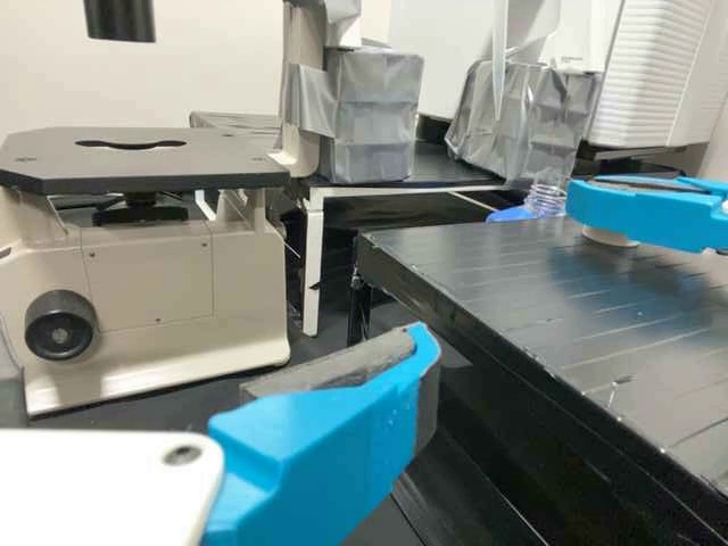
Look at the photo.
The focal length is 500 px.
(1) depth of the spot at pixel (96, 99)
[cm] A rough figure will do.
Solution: about 90 cm
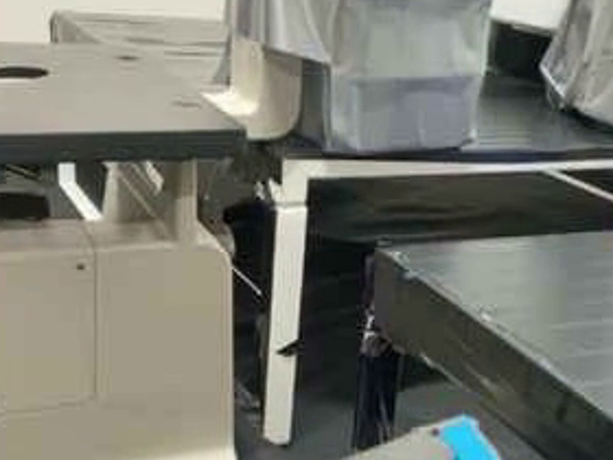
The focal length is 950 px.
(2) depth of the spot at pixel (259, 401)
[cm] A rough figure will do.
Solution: about 50 cm
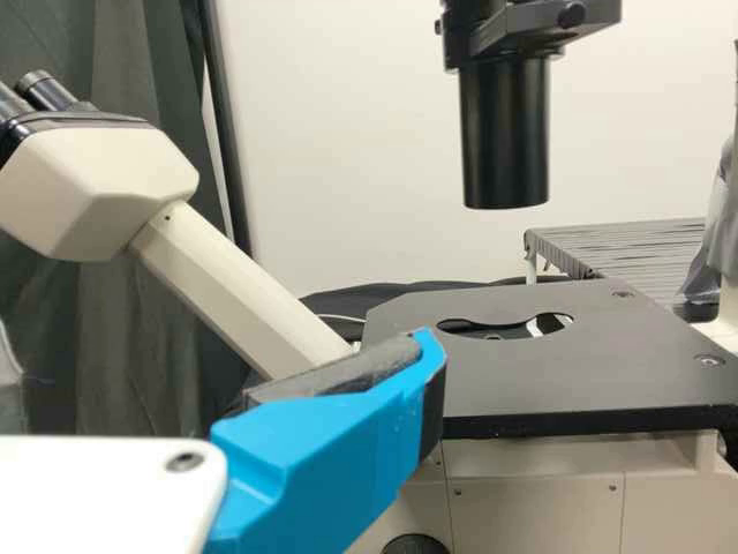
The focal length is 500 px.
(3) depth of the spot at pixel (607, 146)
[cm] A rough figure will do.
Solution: about 110 cm
